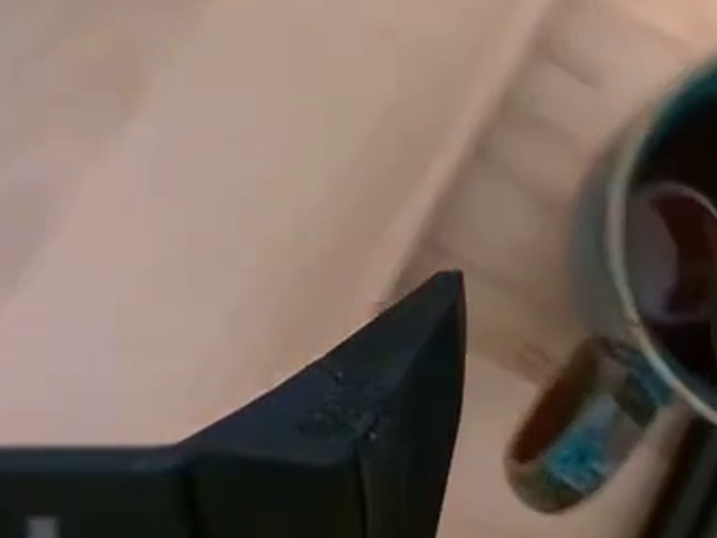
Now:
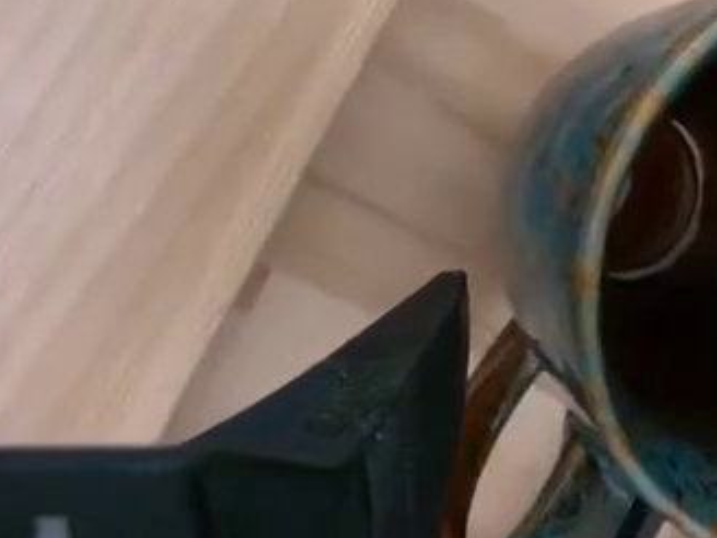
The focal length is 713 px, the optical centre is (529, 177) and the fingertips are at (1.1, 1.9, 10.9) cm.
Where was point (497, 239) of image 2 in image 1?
[567, 282]
